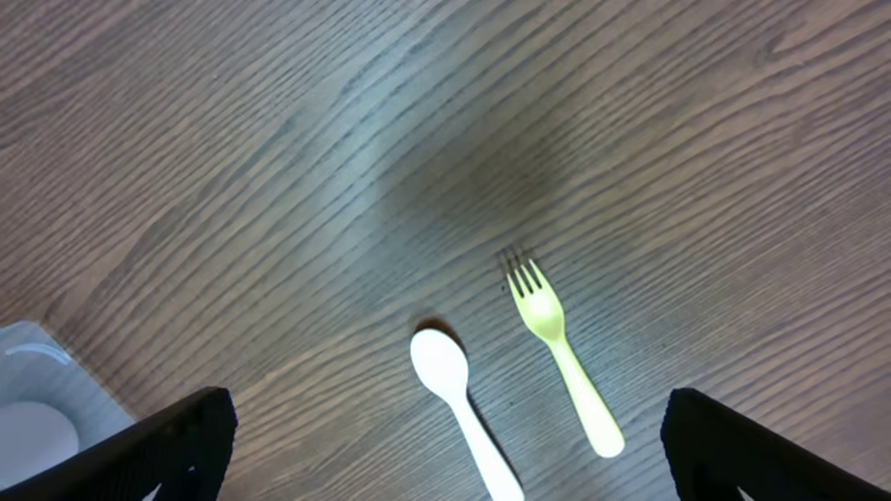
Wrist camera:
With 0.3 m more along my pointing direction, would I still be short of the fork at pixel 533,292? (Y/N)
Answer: N.
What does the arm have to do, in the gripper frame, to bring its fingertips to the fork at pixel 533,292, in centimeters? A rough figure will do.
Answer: Right by 6 cm, down by 7 cm and forward by 17 cm.
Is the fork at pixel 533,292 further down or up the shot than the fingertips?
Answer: Up.
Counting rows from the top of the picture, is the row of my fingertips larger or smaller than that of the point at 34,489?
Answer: Smaller.
